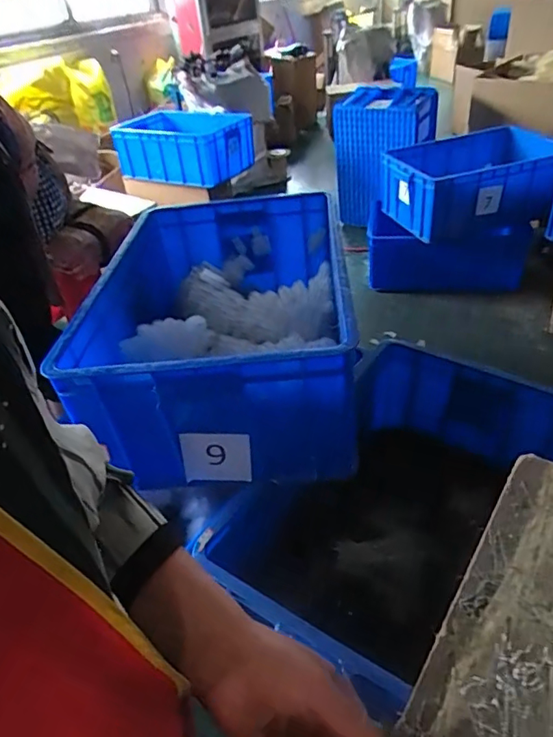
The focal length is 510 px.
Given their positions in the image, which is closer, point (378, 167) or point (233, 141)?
point (378, 167)

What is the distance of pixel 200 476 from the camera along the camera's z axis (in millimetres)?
777

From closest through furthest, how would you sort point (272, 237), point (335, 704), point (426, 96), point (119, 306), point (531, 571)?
point (335, 704) → point (531, 571) → point (119, 306) → point (272, 237) → point (426, 96)

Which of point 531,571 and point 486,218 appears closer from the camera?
point 531,571

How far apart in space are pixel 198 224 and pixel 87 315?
40.3 centimetres

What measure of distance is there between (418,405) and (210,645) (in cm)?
75.3

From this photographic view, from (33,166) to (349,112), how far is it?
4.812 feet

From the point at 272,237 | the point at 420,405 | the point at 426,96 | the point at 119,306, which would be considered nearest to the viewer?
the point at 119,306

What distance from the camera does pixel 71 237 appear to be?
1.584 meters

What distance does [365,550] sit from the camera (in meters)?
0.792

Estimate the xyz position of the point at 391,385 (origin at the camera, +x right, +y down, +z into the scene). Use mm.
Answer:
(230, 33, 1016)

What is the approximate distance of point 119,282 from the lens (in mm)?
914

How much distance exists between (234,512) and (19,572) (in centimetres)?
63.0

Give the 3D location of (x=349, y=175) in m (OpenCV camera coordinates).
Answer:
(0.368, -0.973, 2.569)

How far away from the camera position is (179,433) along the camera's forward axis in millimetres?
720

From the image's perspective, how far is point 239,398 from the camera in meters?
0.664

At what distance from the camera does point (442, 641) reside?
399 millimetres

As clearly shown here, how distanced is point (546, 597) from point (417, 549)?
1.230 feet

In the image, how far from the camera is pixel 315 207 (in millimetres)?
1082

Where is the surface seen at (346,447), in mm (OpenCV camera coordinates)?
(100, 114, 734)

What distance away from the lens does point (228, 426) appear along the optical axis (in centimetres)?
70.7

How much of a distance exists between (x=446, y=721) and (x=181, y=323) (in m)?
0.647

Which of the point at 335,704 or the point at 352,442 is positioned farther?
the point at 352,442
